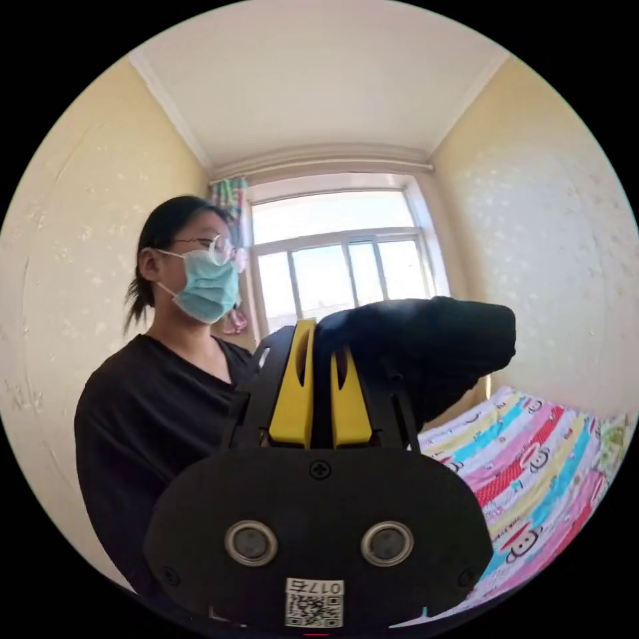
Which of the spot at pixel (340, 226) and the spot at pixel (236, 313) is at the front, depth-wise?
The spot at pixel (236, 313)
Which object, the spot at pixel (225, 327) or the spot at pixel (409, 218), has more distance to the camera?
The spot at pixel (409, 218)
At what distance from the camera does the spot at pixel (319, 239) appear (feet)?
5.2 feet
